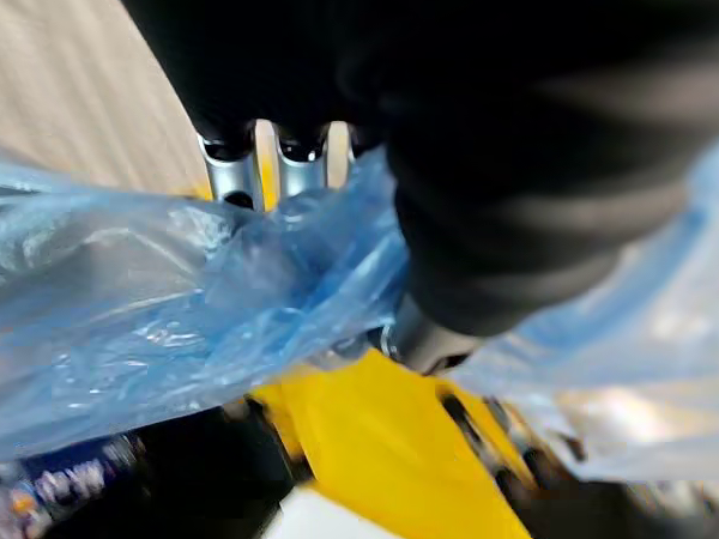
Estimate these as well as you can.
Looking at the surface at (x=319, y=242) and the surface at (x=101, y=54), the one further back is the surface at (x=101, y=54).
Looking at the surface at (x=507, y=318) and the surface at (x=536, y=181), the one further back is the surface at (x=507, y=318).
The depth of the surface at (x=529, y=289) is 0.063 meters.
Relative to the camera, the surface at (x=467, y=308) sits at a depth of 0.074 meters.
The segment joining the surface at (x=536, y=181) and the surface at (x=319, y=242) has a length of 0.075 meters.
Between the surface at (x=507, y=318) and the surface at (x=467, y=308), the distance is 0.008 meters.
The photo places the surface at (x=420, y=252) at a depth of 0.070 meters.
